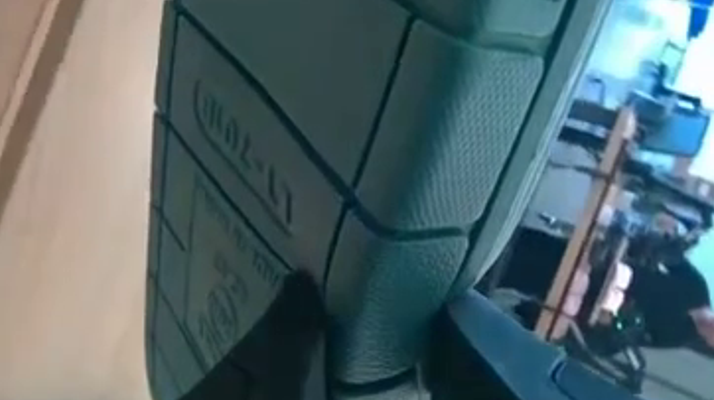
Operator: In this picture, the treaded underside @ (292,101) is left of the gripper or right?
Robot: Left
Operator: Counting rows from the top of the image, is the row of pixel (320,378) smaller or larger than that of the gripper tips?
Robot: Larger
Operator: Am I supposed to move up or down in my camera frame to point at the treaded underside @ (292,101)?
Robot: Up
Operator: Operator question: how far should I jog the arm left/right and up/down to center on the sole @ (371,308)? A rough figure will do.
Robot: 0.00m left, 0.01m up
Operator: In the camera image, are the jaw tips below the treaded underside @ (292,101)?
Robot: Yes
